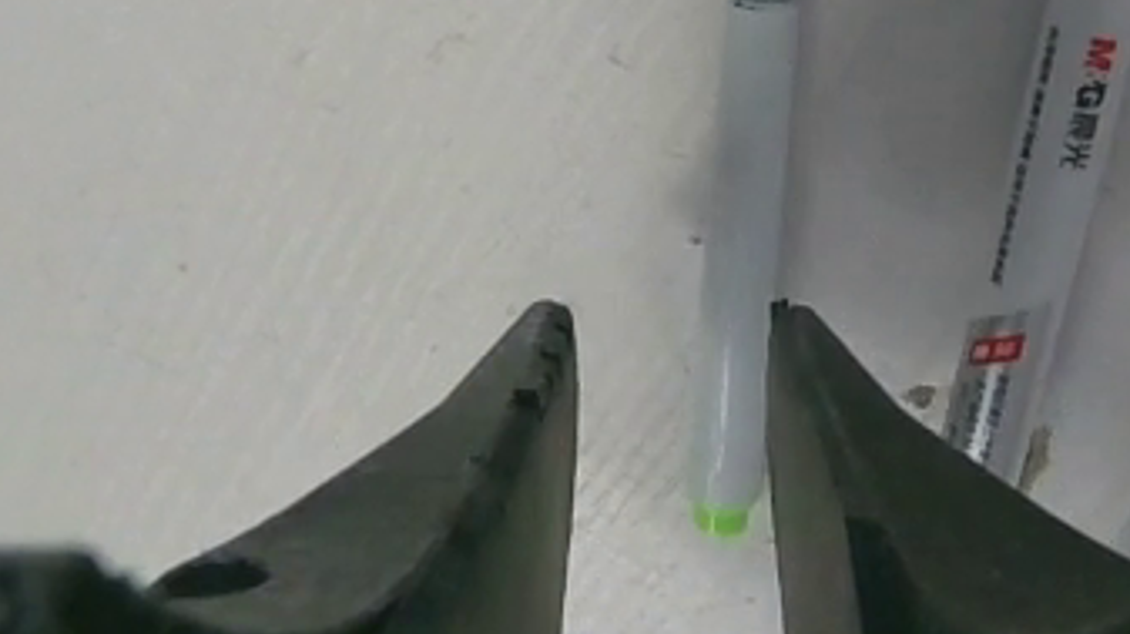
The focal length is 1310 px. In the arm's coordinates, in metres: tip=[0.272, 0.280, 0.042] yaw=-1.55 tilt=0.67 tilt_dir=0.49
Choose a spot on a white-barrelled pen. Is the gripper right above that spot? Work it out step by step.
White-barrelled pen: at (742, 243)
Going straight down, the gripper lands at: (737, 262)
Gap right in the picture ≈ 0.001 m
Gap up in the picture ≈ 0.003 m
Picture right, in the arm's axes = (cos(yaw), sin(yaw)) = (cos(-1.55), sin(-1.55)) = (0.021, -1.000)
Picture up, in the arm's axes = (-sin(yaw), cos(yaw)) = (1.000, 0.021)
Move = gap right × picture right + gap up × picture up = 0.001 × (0.021, -1.000) + 0.003 × (1.000, 0.021) = (0.003, -0.001) m
Target = tip + move = (0.272, 0.280) + (0.003, -0.001) = (0.275, 0.279) m
Distance to move = √(0.003² + (-0.001)²) = 0.003 m
Lined up (within 0.02 m)? 0.003 < 0.02, so yes
